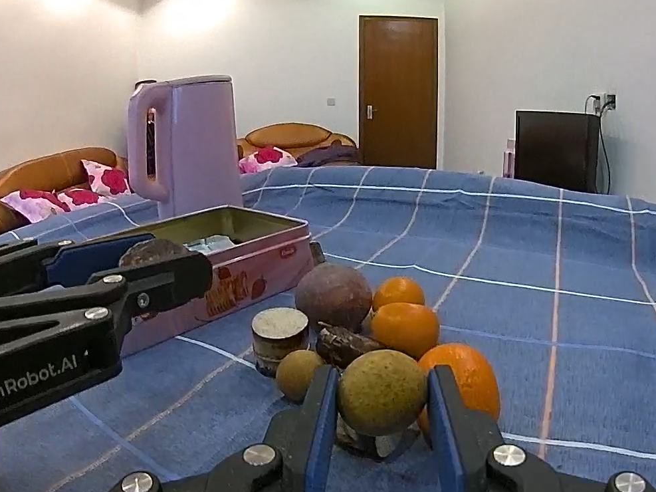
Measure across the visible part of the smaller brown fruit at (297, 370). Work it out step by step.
Actual span ~ 2.7 cm
Endpoints: (283, 394), (310, 349)
Apparent span = sqrt((310 - 283)**2 + (394 - 349)**2) = 52 px
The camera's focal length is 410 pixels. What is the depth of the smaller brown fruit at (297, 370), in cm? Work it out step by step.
Distance = focal length * actual span / apparent span = 410 * 2.7 / 52 = 21.3 cm
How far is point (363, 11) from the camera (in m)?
3.903
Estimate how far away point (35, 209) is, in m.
1.730
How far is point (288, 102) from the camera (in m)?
4.159
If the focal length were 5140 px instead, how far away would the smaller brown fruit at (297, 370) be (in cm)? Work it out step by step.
Distance = focal length * actual span / apparent span = 5140 * 2.7 / 52 = 266.9 cm
